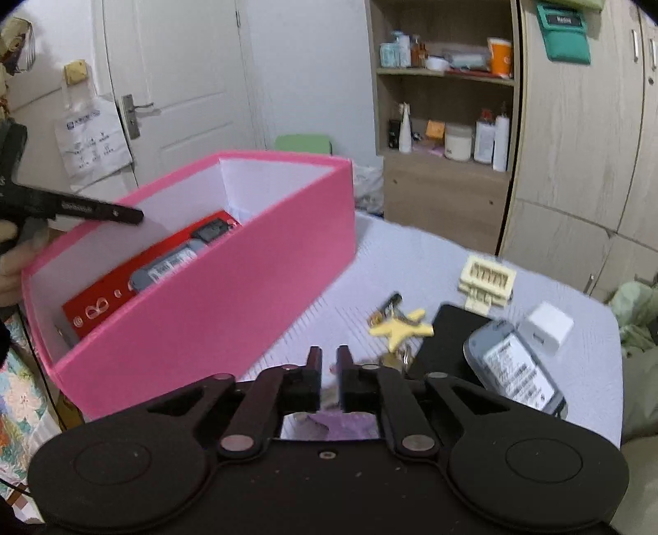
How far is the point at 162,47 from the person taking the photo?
0.895 m

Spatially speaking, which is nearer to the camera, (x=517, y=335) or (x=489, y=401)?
(x=489, y=401)

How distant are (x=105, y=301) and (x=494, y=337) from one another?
0.353 metres

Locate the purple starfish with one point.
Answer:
[341,426]

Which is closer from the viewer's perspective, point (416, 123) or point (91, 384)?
point (91, 384)

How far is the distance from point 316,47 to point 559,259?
55.23 inches

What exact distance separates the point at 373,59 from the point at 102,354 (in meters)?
1.111

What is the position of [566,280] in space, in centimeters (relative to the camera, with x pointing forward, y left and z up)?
(82.0, -83.4, 1.5)

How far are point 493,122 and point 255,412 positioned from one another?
3.589ft

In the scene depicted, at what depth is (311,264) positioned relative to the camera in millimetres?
256

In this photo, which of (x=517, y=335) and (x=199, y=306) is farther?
(x=517, y=335)

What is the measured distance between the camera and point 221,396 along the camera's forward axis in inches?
2.95

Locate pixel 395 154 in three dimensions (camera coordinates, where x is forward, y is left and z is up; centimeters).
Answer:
(101.1, -24.6, 46.6)

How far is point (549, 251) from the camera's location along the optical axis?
816 millimetres

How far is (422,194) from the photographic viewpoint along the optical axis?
1023mm

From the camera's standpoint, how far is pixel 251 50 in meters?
1.308

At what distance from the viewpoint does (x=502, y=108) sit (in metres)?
0.874

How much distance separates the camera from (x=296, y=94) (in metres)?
1.396
